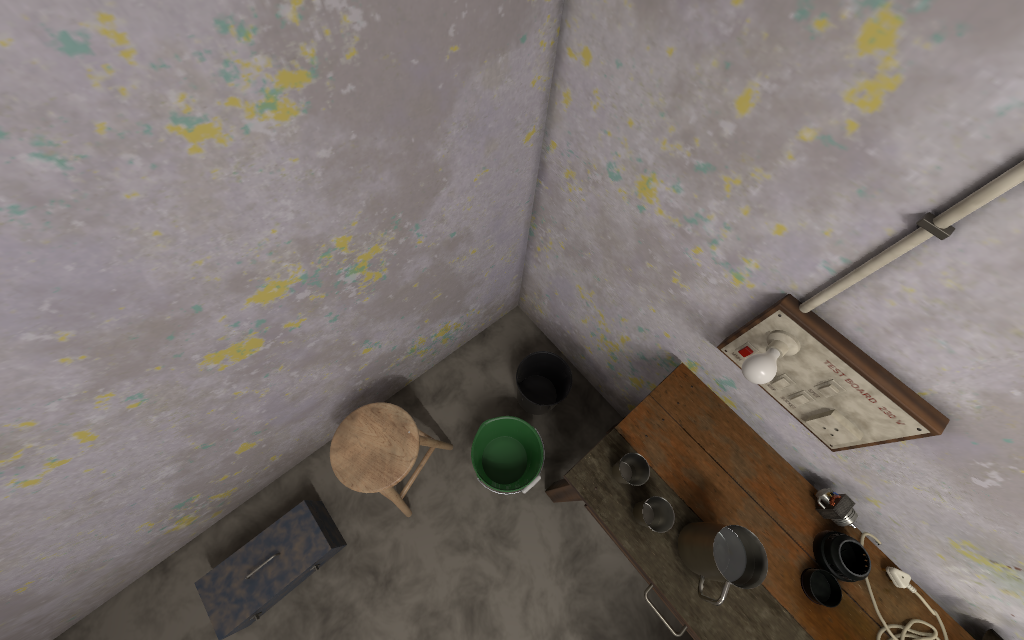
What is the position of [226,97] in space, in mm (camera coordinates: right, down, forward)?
(-413, -322, 551)

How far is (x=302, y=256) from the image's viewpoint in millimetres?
851

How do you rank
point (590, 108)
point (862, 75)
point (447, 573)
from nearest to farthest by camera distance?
point (862, 75) → point (590, 108) → point (447, 573)

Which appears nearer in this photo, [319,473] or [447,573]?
[447,573]

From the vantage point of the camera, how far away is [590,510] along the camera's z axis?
1.054 meters

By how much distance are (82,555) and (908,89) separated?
2.121m

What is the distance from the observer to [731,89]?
2.184 ft

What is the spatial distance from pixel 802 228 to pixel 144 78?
40.76 inches

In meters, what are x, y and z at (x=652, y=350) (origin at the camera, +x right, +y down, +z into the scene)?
(0.482, 0.105, 1.307)

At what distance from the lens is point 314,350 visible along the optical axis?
3.725 feet

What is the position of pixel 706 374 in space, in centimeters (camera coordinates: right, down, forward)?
(59.0, 16.5, 115.7)

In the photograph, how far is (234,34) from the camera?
508mm

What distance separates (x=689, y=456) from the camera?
1.017 meters

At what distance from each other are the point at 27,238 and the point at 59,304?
13.2 centimetres

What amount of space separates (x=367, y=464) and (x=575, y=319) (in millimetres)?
959

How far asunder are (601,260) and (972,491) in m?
0.943

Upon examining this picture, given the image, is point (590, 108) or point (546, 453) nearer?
point (590, 108)

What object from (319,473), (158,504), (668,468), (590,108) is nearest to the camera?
(590,108)

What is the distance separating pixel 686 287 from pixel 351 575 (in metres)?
1.605

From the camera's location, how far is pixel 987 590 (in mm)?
832

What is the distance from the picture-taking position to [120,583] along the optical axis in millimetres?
1379

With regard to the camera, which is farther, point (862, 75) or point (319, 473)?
point (319, 473)

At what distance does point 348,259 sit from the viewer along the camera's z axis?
0.954 metres
